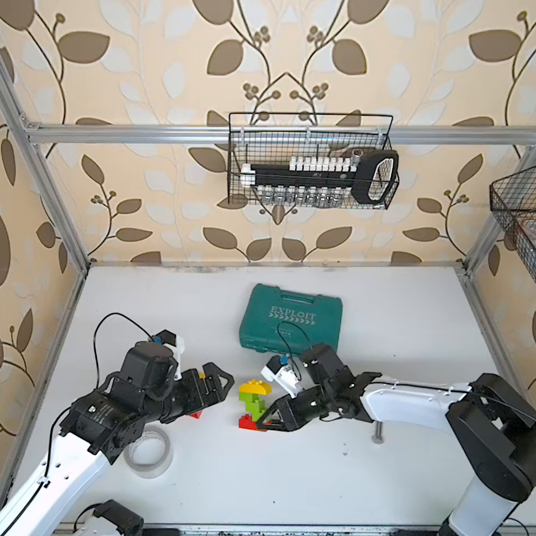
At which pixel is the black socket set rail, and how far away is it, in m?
(370, 175), 0.846 m
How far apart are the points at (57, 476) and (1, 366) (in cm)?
54.2
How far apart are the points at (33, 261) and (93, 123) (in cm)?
36.0
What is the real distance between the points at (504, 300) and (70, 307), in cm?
125.0
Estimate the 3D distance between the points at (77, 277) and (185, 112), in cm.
63.4
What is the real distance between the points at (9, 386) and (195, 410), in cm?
53.0
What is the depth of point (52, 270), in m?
1.133
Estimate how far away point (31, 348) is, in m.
1.003
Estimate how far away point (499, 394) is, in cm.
50.5
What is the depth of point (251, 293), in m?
1.102
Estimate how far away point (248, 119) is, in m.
0.921
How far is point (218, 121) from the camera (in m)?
0.922
